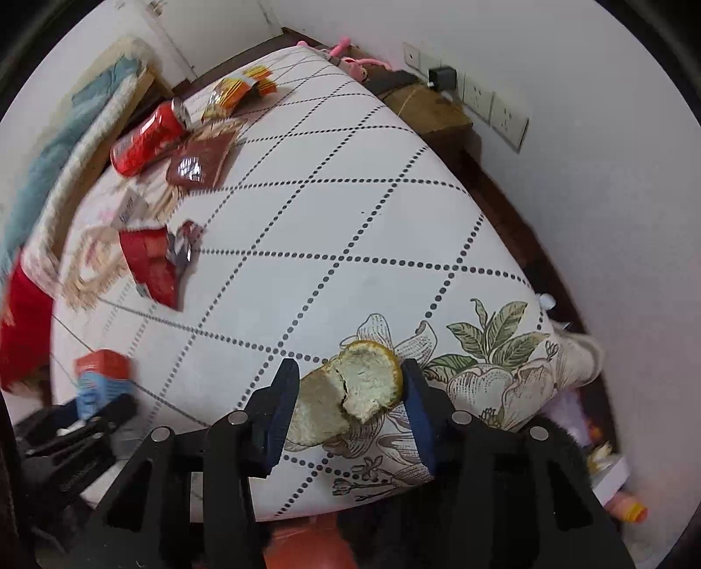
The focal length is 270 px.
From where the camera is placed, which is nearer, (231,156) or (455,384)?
(455,384)

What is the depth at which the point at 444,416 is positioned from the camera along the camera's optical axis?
0.079 meters

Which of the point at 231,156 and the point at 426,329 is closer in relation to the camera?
the point at 426,329

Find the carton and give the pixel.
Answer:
(99, 381)

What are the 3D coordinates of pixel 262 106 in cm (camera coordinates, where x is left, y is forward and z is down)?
(9.2, 22.4, -20.3)

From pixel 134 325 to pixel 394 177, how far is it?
232 mm

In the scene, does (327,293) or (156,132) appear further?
(156,132)

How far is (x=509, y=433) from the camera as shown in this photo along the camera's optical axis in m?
0.069

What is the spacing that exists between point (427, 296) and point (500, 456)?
0.282 ft

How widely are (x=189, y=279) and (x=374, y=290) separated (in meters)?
0.132

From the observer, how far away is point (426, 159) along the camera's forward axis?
0.158 meters

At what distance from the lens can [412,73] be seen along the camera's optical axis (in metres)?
0.531

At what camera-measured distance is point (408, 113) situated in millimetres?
468

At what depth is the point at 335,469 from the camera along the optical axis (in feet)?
0.375

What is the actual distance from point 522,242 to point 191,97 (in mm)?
735

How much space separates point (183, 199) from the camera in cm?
20.3

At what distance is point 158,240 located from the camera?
0.153 metres

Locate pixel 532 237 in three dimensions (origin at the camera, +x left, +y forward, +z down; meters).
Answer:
(-0.397, 0.477, -0.130)
